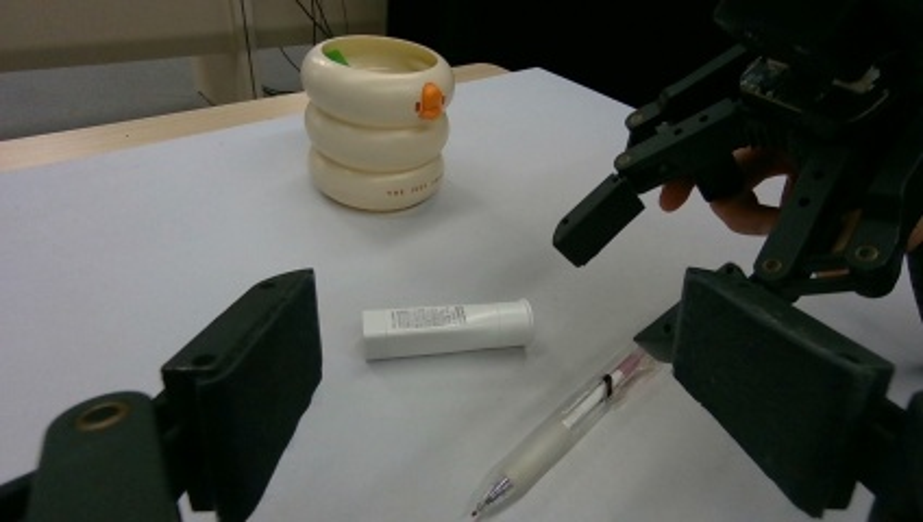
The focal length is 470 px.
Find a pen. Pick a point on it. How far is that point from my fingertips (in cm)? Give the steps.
Where the fingertips would meet: pixel (503, 288), depth ≈ 11.2 cm
Pen: pixel (523, 466), depth ≈ 20.9 cm
Ahead = object depth - fingertip depth = 20.9 - 11.2 = 9.7 cm
Right of the fingertips ≈ 1.8 cm
Down from the fingertips ≈ 8.5 cm
Straight-line distance = sqrt(ahead^2 + right^2 + down^2) = sqrt(9.7^2 + 1.8^2 + 8.5^2) = 13.0 cm
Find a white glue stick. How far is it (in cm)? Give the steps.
Position in the image: (421, 331)
Edge pixels: (363, 335), (533, 323)
Apparent size = sqrt((533 - 363)^2 + (335 - 323)^2) = 170 px
Actual size ≈ 8.7 cm
Depth = focal length * actual size / apparent size = 470 * 8.7 / 170 = 24.1 cm
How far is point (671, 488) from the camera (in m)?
0.211
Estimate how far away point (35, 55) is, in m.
1.243
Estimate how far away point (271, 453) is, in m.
0.077
